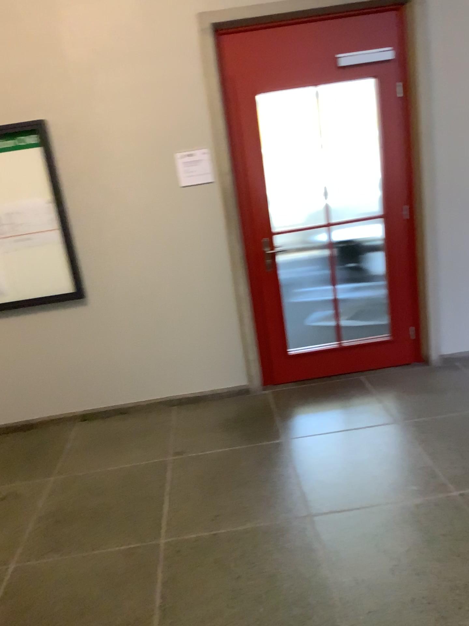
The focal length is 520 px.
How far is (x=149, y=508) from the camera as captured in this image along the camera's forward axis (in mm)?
2572

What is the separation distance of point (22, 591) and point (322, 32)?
134 inches

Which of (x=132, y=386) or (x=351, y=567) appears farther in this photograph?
(x=132, y=386)

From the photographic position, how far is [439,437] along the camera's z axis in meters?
2.81

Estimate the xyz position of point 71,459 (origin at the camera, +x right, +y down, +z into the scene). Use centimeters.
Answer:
(-99, 93, 315)

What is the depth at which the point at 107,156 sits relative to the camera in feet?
10.7

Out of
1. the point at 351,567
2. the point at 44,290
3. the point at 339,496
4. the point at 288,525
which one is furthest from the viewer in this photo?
the point at 44,290

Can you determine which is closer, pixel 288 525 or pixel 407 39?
pixel 288 525

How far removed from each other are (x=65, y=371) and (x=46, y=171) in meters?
1.34

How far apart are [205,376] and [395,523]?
1747mm

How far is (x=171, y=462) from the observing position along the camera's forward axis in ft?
9.72

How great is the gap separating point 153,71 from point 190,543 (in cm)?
265

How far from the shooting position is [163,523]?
2.44 m

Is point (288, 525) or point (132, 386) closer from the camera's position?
point (288, 525)

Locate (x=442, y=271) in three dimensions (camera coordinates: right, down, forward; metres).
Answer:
(1.43, -0.24, 3.56)

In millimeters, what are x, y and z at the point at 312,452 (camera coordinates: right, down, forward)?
(439, 809, 2865)

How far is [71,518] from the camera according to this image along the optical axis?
8.46ft

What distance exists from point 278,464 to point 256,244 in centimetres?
146

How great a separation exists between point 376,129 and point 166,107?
4.49 feet

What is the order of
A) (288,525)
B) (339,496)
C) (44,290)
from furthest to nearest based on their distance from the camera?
(44,290)
(339,496)
(288,525)

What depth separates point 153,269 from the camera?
3463 millimetres

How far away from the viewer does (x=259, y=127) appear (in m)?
3.32

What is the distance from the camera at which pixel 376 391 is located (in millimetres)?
3496
